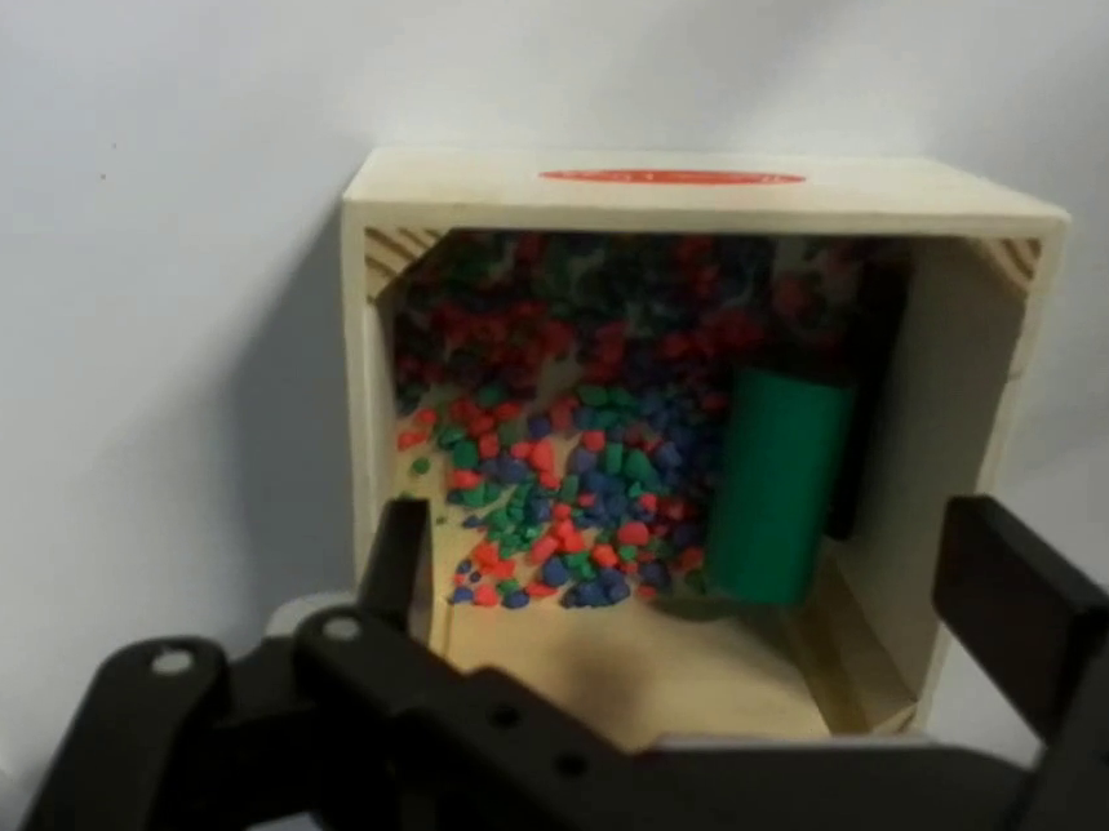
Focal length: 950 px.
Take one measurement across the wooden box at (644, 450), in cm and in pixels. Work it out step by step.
Physical span ~ 12.8 cm
Opposite edges: (351, 444), (998, 458)
Span in the image = sqrt((998 - 351)**2 + (458 - 444)**2) = 647 px
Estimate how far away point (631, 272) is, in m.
0.23
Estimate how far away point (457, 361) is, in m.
0.23
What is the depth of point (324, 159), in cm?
22.0
